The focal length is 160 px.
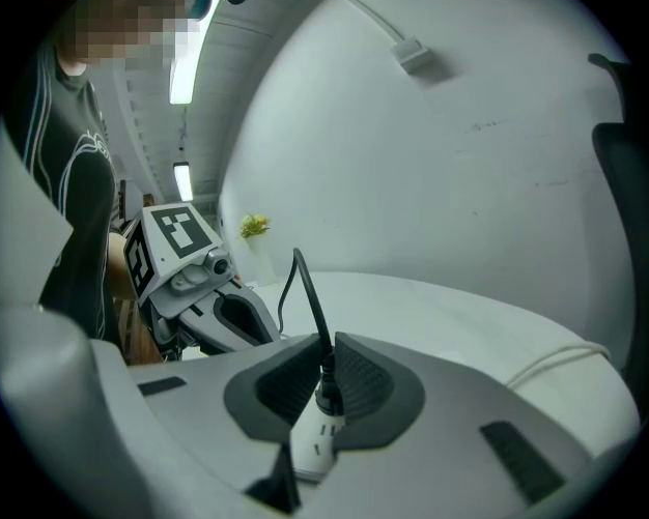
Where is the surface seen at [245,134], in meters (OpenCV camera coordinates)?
(-0.758, -1.189, 1.150)

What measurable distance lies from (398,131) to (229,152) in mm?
2258

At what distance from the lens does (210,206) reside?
360.9 cm

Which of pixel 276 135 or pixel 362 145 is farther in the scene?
pixel 276 135

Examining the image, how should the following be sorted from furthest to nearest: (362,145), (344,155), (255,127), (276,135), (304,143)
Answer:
(255,127), (276,135), (304,143), (344,155), (362,145)

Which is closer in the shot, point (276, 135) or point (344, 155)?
point (344, 155)

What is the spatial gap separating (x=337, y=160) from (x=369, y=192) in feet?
0.625

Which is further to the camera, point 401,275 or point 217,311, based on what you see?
point 401,275

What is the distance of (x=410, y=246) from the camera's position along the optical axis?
416mm

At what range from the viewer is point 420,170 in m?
0.335

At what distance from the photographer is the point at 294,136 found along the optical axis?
0.657 m

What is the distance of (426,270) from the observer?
15.44 inches

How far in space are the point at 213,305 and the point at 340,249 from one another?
1.765 feet

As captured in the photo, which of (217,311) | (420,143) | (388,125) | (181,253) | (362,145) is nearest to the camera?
(181,253)

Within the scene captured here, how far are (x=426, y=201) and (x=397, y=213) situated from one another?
0.296 feet

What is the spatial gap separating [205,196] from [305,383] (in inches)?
164.44

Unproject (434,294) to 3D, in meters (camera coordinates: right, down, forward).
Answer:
(0.211, 0.068, 0.259)

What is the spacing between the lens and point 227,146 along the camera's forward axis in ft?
5.636

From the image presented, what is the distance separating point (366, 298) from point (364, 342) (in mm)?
262

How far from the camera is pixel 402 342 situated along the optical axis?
178 mm

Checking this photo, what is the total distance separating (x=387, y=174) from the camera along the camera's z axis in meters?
0.407

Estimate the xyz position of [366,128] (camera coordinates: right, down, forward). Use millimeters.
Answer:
(132, -416, 400)

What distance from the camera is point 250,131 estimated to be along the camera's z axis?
1.049 meters
